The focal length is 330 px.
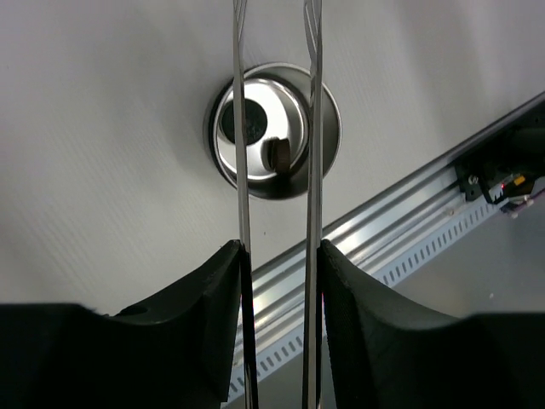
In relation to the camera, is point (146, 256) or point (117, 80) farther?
point (146, 256)

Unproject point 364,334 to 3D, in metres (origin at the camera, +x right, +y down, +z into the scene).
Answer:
(0.018, 0.027, 0.068)

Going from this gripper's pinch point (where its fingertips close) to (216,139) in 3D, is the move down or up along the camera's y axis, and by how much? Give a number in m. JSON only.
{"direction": "up", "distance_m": 0.077}

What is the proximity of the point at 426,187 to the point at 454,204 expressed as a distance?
6.3 cm

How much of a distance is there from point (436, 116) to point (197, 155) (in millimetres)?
302

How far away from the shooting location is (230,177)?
321mm

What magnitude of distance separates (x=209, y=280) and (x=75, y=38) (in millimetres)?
273

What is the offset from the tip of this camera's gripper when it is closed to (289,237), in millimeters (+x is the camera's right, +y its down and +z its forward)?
(14, 18, 237)

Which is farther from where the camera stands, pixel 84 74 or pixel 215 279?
pixel 84 74

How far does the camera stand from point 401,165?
0.420 meters

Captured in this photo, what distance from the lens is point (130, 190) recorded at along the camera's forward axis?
312 mm

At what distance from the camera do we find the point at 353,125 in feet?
1.249

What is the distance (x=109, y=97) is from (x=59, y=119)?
0.045 meters

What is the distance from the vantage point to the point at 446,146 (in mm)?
439

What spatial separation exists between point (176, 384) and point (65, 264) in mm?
302

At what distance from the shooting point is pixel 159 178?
31.8 centimetres

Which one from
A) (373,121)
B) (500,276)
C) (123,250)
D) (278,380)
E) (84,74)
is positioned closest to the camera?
(84,74)

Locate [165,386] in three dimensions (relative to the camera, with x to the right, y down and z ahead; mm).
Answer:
(-20, 33, 60)

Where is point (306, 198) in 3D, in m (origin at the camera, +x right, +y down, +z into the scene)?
(0.034, -0.007, 0.383)

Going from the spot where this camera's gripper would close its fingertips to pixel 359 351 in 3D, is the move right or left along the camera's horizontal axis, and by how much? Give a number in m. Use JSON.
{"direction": "right", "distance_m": 0.017}

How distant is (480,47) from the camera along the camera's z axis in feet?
1.372

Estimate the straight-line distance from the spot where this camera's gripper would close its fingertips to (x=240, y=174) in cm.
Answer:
18.4

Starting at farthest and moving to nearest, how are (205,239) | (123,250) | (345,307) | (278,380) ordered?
(278,380) > (205,239) > (123,250) > (345,307)

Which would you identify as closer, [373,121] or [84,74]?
[84,74]

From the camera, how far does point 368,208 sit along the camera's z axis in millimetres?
418

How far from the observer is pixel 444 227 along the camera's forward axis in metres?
0.474

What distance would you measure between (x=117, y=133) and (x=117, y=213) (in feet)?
0.244
